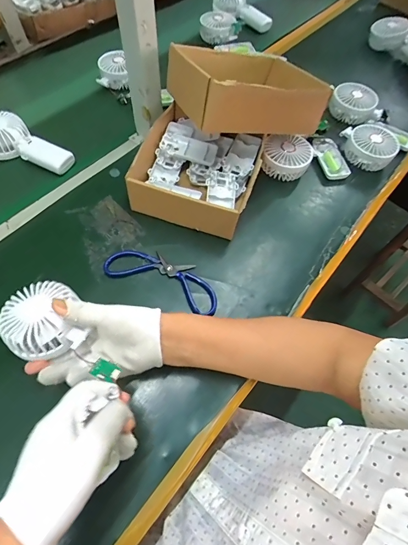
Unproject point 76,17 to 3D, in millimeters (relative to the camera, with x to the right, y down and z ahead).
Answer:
(-296, -588, 741)

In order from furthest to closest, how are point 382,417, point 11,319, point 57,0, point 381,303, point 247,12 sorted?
point 381,303 > point 247,12 > point 57,0 > point 11,319 > point 382,417

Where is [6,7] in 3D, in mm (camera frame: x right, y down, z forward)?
(-407, -545, 661)

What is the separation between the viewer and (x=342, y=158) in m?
0.60

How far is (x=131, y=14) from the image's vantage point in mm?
425

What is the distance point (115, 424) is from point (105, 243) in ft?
0.90

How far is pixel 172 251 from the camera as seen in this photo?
486mm

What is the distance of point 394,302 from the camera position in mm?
1152

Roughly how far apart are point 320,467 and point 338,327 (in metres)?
0.18

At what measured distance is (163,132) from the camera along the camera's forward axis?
54.4cm

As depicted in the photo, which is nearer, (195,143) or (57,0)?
(195,143)

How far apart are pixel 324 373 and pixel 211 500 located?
0.635 feet

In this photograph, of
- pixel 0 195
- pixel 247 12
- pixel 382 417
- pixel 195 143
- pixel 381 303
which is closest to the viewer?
pixel 382 417

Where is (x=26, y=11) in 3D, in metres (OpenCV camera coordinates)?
(-0.380, -0.558, 0.685)

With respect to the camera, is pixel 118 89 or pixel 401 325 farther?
pixel 401 325

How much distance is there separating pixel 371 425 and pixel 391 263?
3.868 ft

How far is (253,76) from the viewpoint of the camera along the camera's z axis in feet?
1.88

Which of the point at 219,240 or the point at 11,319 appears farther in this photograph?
the point at 219,240

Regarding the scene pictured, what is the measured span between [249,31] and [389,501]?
0.98 meters

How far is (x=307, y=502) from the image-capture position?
9.63 inches

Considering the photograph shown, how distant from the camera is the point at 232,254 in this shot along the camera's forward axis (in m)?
0.50

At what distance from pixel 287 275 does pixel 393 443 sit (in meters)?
0.29

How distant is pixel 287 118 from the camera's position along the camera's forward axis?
1.743ft
